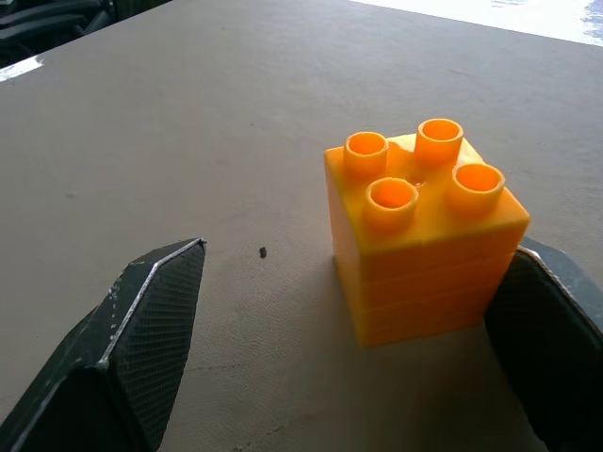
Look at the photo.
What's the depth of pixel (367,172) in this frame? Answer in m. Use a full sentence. The camera is separated from pixel (367,172) by 0.078 meters.
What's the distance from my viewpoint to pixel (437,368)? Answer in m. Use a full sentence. The camera is separated from pixel (437,368) by 0.088 meters.
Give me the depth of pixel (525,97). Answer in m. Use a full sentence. The z-distance from the camera to pixel (525,97) is 0.162 meters.
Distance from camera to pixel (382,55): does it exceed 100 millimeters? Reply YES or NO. YES
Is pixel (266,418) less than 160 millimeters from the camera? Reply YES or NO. YES
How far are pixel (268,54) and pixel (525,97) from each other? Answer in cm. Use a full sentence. A string stretched from pixel (268,54) to pixel (525,97) would measure 14.5 centimeters.
